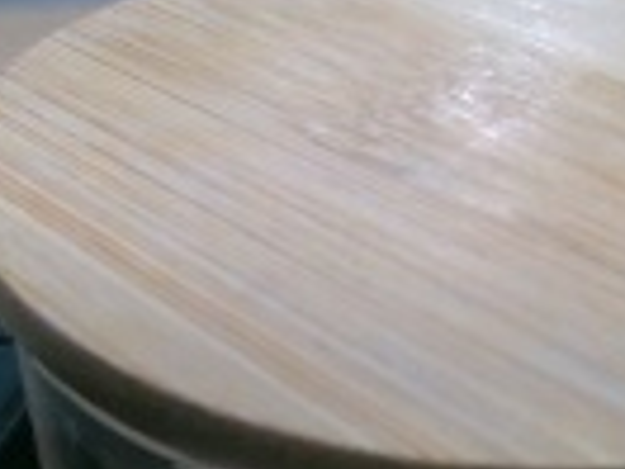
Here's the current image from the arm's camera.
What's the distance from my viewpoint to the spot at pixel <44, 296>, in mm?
Close to 55 mm.
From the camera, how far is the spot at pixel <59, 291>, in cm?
Approximately 5.6 cm.
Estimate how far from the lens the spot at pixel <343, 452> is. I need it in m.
0.047 m from the camera.
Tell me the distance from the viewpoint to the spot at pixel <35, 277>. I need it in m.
That's 0.057 m.
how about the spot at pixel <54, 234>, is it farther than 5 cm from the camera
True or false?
true
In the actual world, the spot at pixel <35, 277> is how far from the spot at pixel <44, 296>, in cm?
About 0.2 cm.
